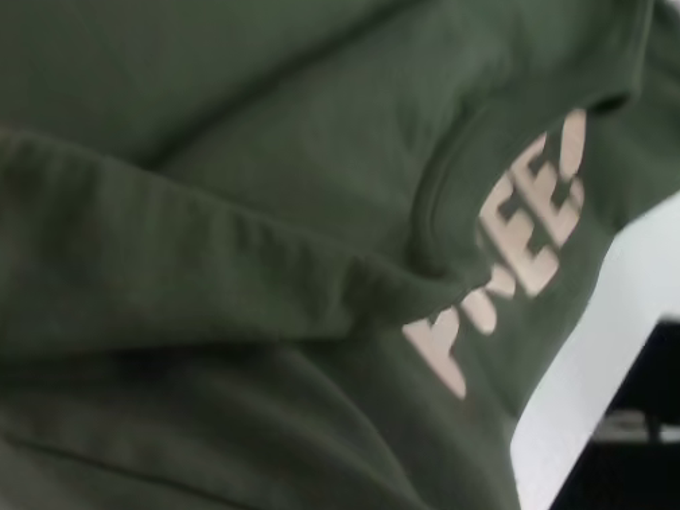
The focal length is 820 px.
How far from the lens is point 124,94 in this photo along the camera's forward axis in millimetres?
208

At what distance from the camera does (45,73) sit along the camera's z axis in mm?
192

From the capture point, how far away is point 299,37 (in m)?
0.258

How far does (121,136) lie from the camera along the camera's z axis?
207mm

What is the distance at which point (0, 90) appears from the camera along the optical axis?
0.184 meters

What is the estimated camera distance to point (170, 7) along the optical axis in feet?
0.727

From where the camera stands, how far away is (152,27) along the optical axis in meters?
0.217

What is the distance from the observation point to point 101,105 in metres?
0.203
